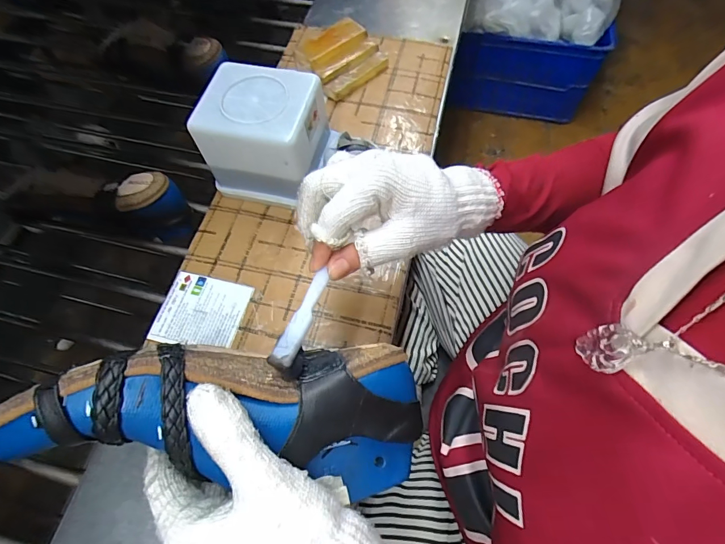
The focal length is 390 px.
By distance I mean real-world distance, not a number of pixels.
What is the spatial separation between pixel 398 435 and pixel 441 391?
0.172 meters

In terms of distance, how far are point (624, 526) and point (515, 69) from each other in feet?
4.966

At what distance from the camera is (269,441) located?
0.222 metres

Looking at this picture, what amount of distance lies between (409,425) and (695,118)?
0.740 feet

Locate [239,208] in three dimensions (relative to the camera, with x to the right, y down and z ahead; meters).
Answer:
(-0.141, -0.073, 0.450)

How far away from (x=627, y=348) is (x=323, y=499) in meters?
0.163

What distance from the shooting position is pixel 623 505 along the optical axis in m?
0.141

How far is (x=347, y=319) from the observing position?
1.269 ft

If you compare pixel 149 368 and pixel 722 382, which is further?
pixel 149 368

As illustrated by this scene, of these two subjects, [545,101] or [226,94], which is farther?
[545,101]

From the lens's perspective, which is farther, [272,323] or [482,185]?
[272,323]

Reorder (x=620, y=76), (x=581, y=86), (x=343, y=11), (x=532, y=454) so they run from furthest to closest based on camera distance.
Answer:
(x=620, y=76), (x=581, y=86), (x=343, y=11), (x=532, y=454)

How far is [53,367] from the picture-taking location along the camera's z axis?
69.0 centimetres

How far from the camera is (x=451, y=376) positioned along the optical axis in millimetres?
405

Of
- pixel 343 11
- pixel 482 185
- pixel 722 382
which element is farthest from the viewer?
pixel 343 11

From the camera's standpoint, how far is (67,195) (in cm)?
44.8

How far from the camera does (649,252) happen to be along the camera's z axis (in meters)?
0.167

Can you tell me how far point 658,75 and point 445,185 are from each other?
208.7 cm

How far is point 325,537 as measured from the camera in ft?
0.645

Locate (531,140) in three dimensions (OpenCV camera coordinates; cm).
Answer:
(69.4, -54.1, 161.9)

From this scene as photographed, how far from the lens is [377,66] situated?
0.530m

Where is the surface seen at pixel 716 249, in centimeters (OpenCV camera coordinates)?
(12.4, -0.8, 13.8)

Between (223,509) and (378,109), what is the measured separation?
0.461m
